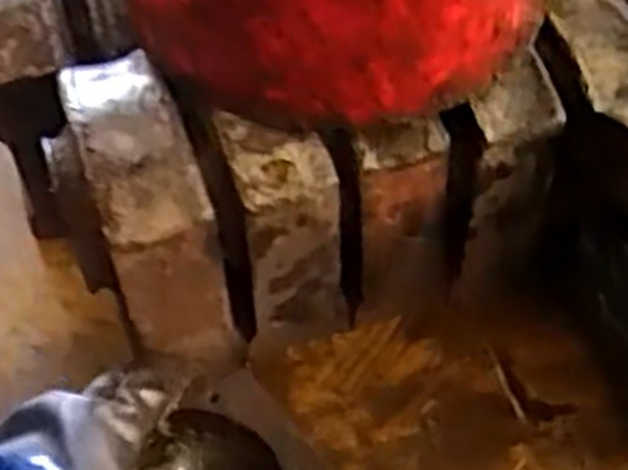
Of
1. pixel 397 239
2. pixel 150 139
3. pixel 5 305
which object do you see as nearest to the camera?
pixel 150 139

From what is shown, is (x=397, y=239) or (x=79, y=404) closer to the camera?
(x=79, y=404)

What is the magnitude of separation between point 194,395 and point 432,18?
0.264m

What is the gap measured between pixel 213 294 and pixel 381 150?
5.55 inches

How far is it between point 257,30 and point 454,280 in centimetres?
26.4

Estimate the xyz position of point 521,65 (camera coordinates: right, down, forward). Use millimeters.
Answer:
(131, -107, 648)

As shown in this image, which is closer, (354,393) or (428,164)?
(428,164)

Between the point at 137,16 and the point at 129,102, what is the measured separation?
53mm

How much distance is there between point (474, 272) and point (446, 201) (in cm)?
7.1

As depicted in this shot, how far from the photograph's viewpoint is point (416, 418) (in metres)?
0.701

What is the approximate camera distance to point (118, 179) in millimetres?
604

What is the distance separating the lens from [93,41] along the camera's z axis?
0.709 meters

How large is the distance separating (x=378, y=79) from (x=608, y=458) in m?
0.302

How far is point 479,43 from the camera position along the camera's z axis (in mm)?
595

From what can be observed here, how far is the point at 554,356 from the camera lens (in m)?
0.734

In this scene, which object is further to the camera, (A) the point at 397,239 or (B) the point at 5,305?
(B) the point at 5,305

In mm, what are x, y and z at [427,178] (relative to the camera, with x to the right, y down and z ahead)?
(72, -36, 649)

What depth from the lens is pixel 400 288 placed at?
72.6 cm

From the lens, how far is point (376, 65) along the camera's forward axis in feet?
1.880

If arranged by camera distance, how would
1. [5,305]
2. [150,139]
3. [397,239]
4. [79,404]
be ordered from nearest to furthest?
[79,404] → [150,139] → [397,239] → [5,305]

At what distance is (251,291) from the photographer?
697mm

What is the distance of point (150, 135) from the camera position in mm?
620

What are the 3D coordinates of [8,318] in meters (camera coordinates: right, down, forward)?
(-0.226, 0.062, 0.773)
